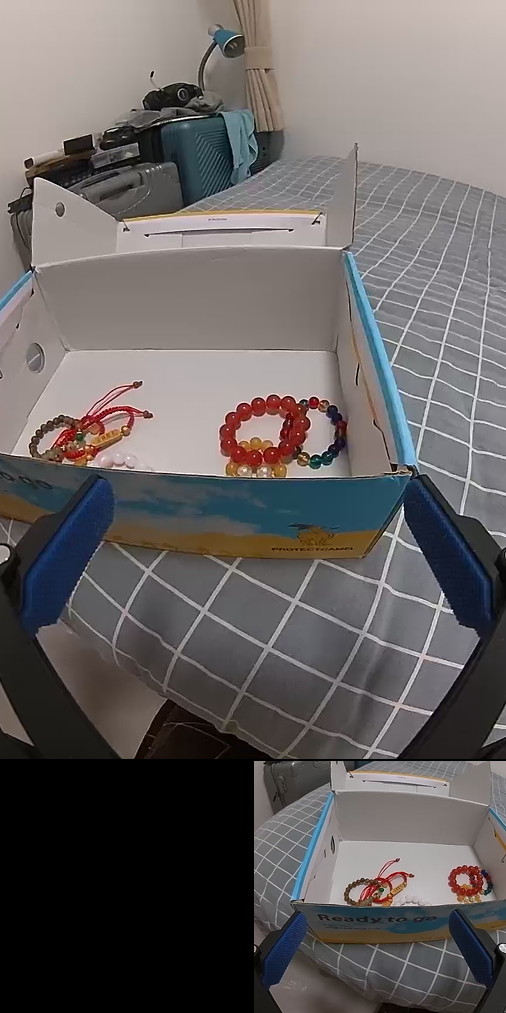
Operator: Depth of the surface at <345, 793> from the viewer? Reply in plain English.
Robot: It's roughly 28.7 cm from the lens.
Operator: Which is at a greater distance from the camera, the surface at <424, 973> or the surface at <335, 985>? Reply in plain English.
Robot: The farther one is the surface at <335, 985>.
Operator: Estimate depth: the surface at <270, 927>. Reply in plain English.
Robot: Roughly 31.1 cm from the viewpoint.
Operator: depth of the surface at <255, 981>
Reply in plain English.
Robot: It's roughly 5.0 cm from the lens.
